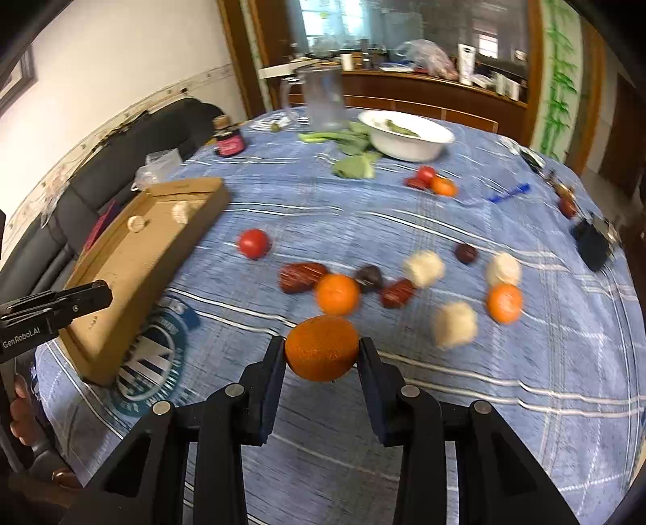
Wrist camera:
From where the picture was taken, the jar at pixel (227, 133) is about 0.407 m away.
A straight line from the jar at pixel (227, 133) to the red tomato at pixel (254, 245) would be 0.328 m long.
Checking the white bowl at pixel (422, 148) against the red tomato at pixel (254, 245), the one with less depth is the red tomato.
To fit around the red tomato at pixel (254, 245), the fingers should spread 0.033 m.
